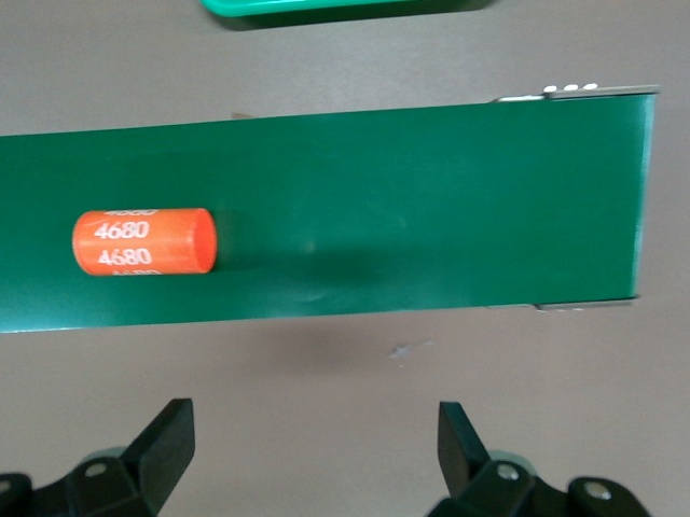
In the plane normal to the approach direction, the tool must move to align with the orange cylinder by 10.2 centimeters left and 5.9 centimeters up.
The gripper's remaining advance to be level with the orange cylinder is 11.9 centimeters.
